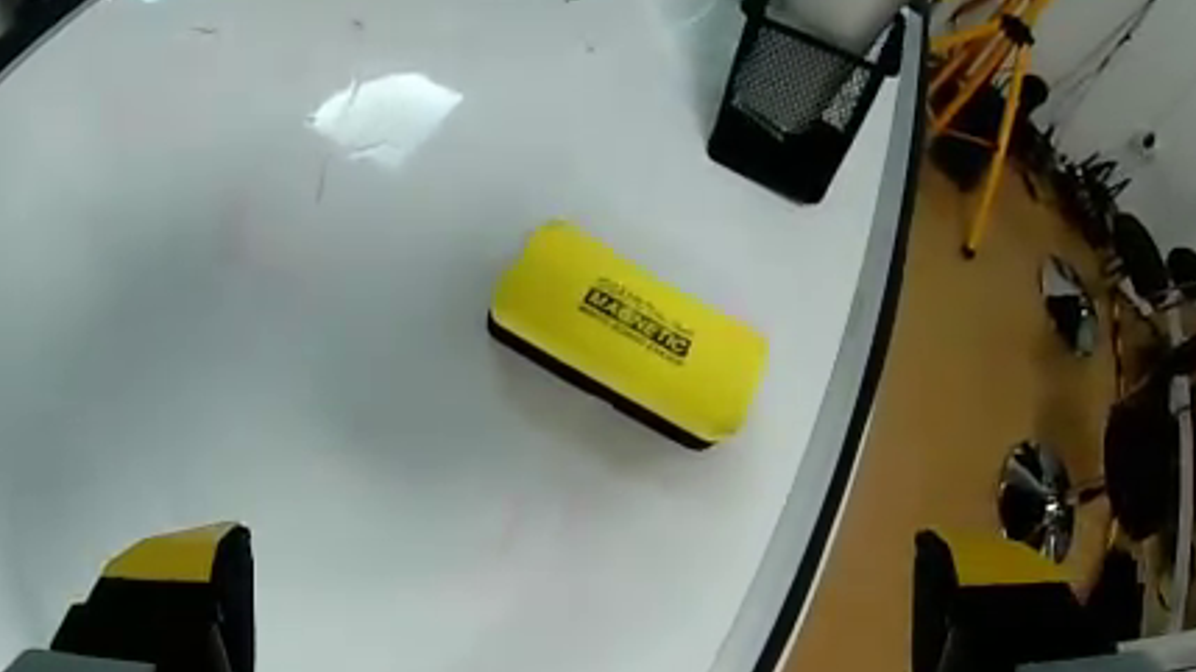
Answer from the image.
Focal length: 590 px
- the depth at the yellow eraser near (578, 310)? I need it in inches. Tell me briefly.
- The yellow eraser near (578, 310) has a depth from the camera of 8.9 in.
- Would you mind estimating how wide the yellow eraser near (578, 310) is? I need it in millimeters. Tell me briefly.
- The breadth of the yellow eraser near (578, 310) is about 52 mm.
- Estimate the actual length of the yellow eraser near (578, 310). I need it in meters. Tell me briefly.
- Measured end to end, the yellow eraser near (578, 310) is approximately 0.108 m.
